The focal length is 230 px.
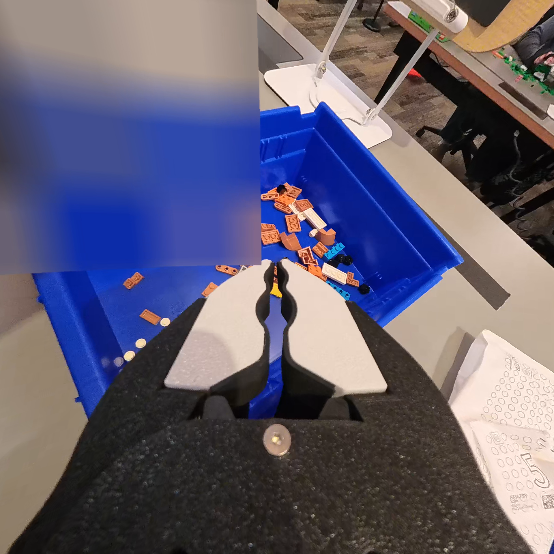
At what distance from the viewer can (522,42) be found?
1334 millimetres

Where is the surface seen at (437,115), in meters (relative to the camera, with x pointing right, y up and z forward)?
(1.641, 1.650, 2.371)

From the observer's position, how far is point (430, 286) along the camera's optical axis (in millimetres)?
179

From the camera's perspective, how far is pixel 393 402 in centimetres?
6.2

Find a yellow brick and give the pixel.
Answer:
(275, 291)

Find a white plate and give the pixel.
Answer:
(333, 273)

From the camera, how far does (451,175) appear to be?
1.441 feet

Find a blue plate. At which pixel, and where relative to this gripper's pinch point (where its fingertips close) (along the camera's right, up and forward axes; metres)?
[334,251], offset (0.069, 0.023, 0.136)

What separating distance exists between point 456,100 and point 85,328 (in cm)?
183.0

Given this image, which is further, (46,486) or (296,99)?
(296,99)

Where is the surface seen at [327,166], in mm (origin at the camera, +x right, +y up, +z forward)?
(58, 127, 267)

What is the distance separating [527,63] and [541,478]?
81.42 inches

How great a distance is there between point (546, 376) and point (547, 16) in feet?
7.571

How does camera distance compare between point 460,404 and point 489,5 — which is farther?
point 489,5

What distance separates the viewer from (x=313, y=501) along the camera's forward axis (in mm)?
42

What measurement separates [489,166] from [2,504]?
7.835 ft

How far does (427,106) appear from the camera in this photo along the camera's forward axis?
239.9 cm

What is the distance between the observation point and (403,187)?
0.391m

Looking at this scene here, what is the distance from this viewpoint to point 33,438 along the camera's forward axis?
0.167 m

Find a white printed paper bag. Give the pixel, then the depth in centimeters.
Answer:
(509, 419), 23.1 centimeters

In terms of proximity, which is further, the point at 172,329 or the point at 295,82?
the point at 295,82
